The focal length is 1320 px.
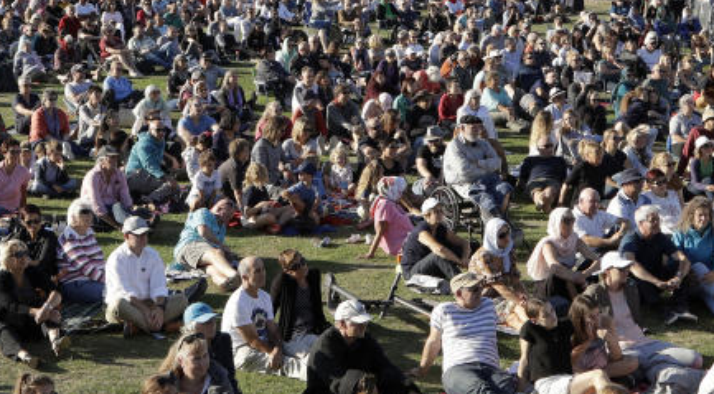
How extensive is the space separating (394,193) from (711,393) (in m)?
4.99

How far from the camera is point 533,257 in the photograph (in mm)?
9664

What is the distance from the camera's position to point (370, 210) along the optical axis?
1245 centimetres

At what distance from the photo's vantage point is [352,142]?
51.1 feet

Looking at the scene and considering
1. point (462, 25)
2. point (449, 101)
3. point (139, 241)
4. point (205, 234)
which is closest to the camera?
point (139, 241)

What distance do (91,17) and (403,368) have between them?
54.1ft

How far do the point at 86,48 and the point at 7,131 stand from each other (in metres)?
5.97

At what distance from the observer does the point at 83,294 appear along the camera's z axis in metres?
9.71

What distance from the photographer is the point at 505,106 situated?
17223mm

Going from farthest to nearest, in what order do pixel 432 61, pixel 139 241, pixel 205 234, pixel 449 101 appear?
pixel 432 61 → pixel 449 101 → pixel 205 234 → pixel 139 241

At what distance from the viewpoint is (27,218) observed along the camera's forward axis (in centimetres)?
953

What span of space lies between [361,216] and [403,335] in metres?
3.21

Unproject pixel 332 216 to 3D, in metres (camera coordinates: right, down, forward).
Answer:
(-0.24, 0.19, 12.74)

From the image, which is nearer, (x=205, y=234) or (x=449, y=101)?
(x=205, y=234)

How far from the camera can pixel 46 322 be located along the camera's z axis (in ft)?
29.2

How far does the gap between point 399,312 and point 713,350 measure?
7.63 ft

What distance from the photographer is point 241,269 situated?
8.37m

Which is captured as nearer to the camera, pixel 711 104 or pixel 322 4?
pixel 711 104

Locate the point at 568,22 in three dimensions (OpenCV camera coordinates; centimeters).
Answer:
(489, -405, 3034)

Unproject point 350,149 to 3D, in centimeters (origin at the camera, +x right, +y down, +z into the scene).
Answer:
(-8, -56, 1539)

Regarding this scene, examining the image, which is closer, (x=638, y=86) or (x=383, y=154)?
(x=383, y=154)

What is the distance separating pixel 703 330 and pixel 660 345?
3.98ft

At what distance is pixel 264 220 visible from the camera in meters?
12.2
